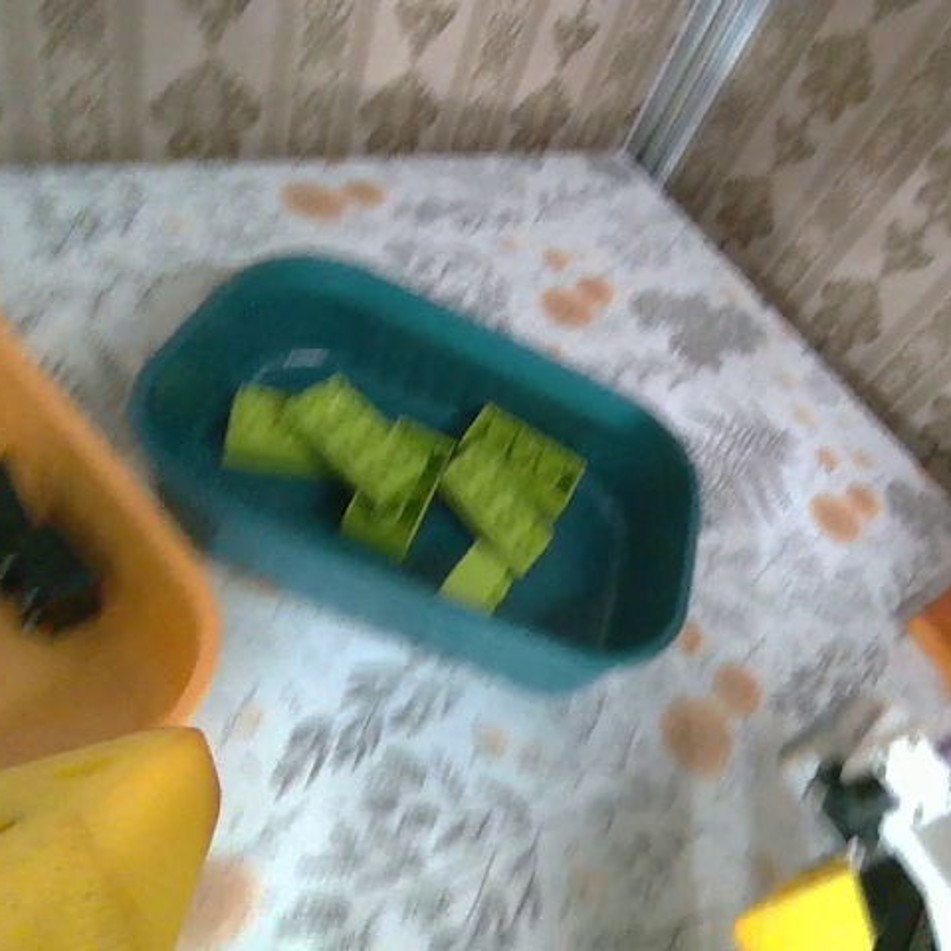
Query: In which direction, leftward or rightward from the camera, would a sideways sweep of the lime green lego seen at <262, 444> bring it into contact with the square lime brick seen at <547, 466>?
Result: Rightward
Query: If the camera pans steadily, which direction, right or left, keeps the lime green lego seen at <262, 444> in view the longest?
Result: Left
